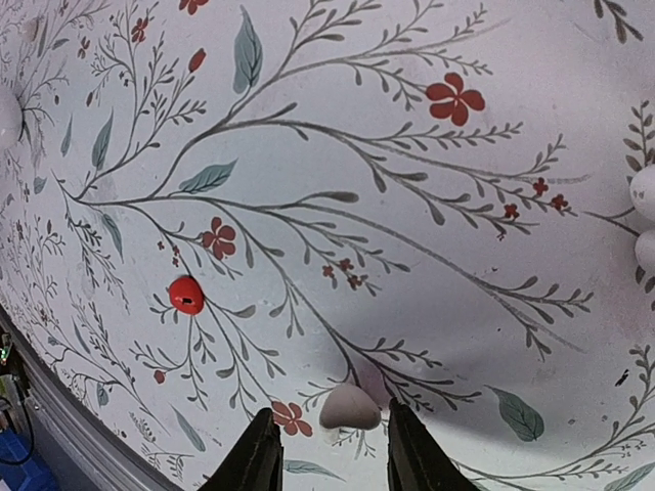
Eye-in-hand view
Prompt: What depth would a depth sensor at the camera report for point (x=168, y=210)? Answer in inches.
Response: 5.0 in

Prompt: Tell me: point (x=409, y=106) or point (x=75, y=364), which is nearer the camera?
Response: Point (x=409, y=106)

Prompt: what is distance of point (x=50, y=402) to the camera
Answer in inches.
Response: 11.1 in

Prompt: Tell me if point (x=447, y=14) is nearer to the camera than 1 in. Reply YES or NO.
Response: NO

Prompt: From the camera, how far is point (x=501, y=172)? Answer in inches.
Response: 3.1 in

